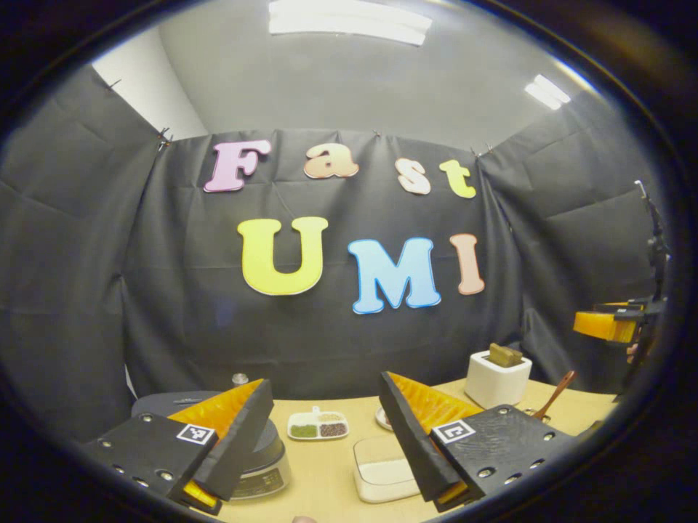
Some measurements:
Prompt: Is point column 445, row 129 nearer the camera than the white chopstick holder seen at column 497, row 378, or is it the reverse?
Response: white chopstick holder seen at column 497, row 378

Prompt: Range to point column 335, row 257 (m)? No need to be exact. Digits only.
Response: 0.93

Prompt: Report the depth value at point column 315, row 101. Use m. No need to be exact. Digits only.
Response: 2.06

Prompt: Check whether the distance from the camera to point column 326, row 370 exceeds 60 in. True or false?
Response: false

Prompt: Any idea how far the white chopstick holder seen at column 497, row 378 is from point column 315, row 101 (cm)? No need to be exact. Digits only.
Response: 303

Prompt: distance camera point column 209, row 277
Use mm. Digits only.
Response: 784

